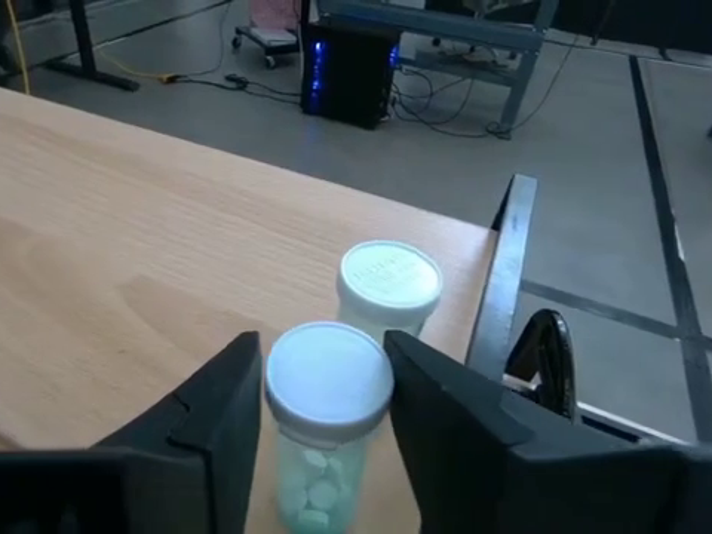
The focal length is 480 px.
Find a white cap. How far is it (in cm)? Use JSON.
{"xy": [328, 371], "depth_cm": 10.1}
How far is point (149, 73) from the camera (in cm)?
312.4
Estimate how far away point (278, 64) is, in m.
3.366
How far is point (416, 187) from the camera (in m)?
2.213
